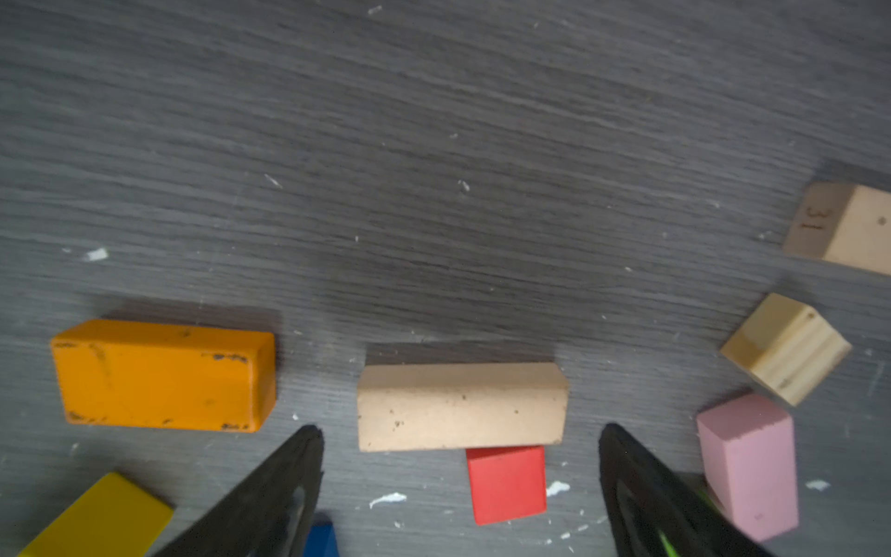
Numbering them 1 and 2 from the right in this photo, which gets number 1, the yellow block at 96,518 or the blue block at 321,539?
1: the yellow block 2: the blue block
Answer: 2
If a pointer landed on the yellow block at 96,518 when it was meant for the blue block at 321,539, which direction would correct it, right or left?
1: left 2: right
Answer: 2
